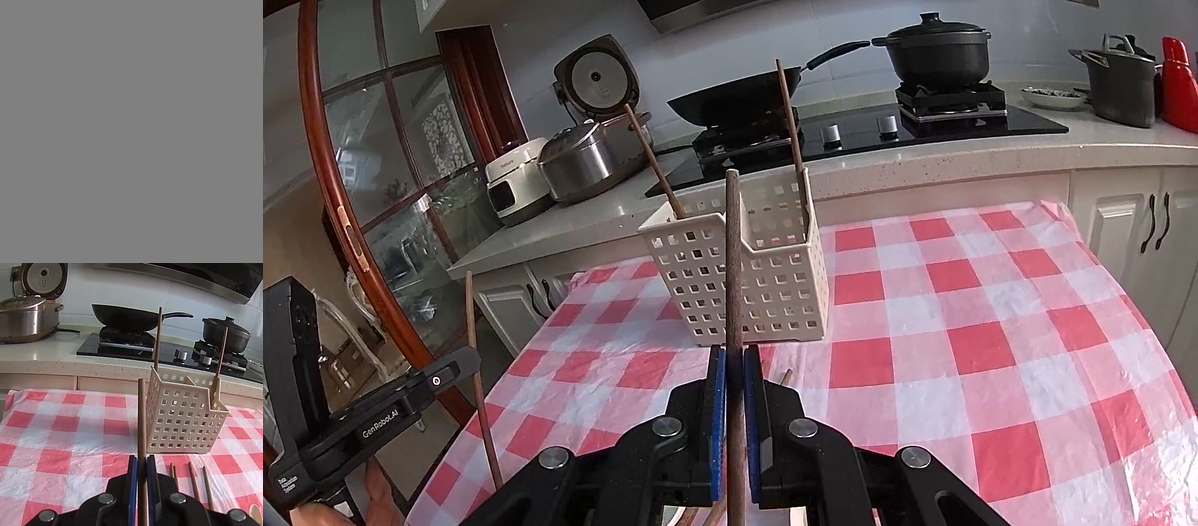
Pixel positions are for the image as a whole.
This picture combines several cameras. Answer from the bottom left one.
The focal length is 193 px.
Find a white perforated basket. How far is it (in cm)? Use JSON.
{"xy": [183, 424], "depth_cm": 33.3}
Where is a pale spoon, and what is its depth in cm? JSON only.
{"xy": [255, 513], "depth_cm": 25.9}
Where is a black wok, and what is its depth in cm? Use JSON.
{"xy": [127, 317], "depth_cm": 61.9}
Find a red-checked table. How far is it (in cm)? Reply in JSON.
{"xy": [44, 459], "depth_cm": 29.6}
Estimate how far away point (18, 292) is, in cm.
73.7
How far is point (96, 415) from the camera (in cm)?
44.2
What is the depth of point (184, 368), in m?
0.587
